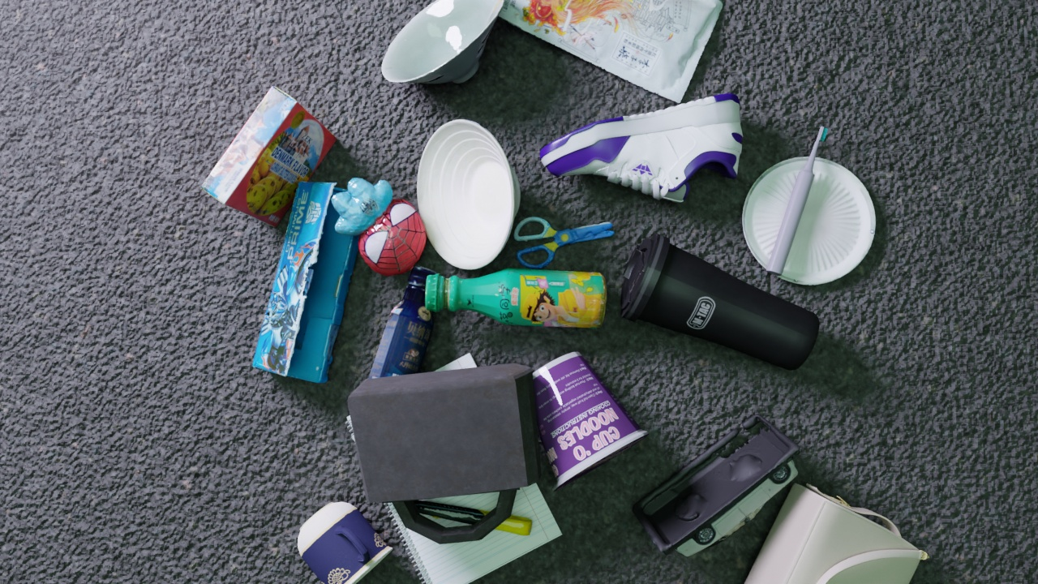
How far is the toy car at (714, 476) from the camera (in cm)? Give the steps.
Edges: (653, 543), (790, 439)
Actual size across the line of sight ≈ 19.8 cm
Size in the image = √((790 - 653)² + (543 - 439)²) = 172 px
Focal length ≈ 740 px
Distance = focal length · actual size / size in the image = 740 · 19.8 / 172 = 85.2 cm
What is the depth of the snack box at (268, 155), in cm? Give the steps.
Edges: (302, 105), (229, 206)
Actual size across the line of sight ≈ 15.1 cm
Size in the image = √((302 - 229)² + (206 - 105)²) = 125 px
Distance = focal length · actual size / size in the image = 740 · 15.1 / 125 = 89.4 cm
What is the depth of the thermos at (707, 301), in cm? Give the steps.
Edges: (625, 270), (818, 331)
Actual size across the line of sight ≈ 23.6 cm
Size in the image = √((818 - 625)² + (331 - 270)²) = 202 px
Distance = focal length · actual size / size in the image = 740 · 23.6 / 202 = 86.5 cm
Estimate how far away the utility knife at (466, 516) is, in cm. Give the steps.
Edges: (416, 507), (531, 526)
Actual size across the line of sight ≈ 13.9 cm
Size in the image = √((531 - 416)² + (526 - 507)²) = 117 px
Distance = focal length · actual size / size in the image = 740 · 13.9 / 117 = 87.9 cm
